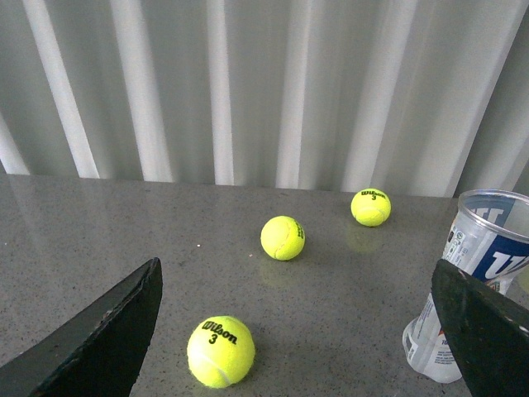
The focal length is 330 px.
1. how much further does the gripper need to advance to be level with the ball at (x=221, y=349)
Looks like 0.124 m.
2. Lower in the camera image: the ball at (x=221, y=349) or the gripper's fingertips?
The ball at (x=221, y=349) is lower in the camera image.
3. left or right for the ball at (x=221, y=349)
My answer: left.
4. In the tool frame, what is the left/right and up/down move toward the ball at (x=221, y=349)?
Go 0.050 m left and 0.208 m down.
